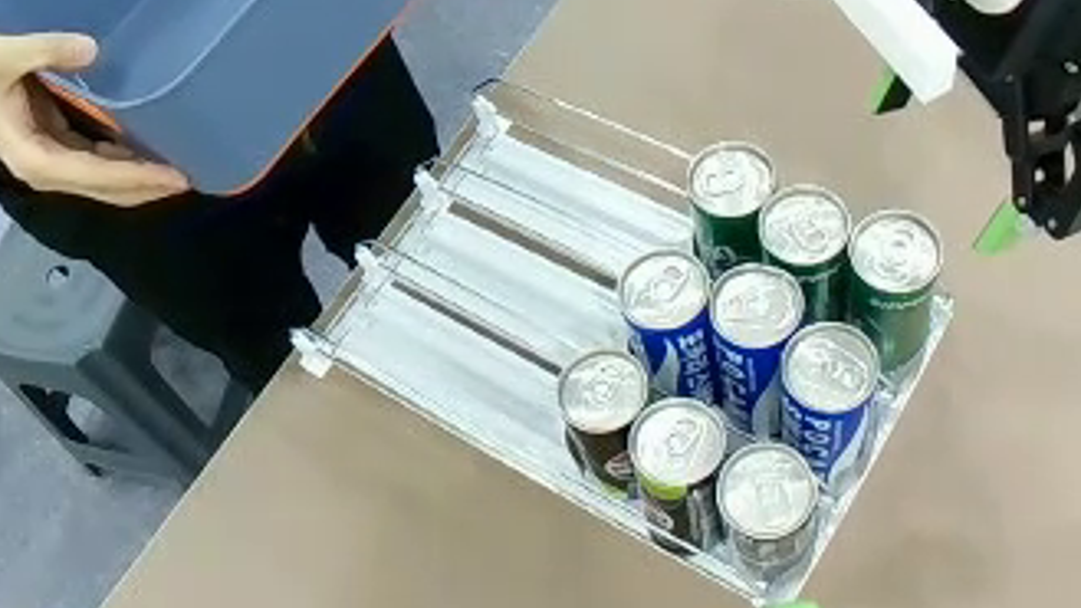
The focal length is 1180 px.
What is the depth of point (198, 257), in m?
1.004
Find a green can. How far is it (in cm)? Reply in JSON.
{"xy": [895, 254], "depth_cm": 61.2}
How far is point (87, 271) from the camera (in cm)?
158.0
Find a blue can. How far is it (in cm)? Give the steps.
Position in the image: (668, 287)
Opposite edges: (630, 329), (709, 325)
Size in the image = sqrt((709 - 630)^2 + (329 - 325)^2) = 79 px
Real size: about 4.3 cm
Depth = focal length * real size / size in the image = 1180 * 4.3 / 79 = 64.2 cm
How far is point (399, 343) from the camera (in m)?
0.830
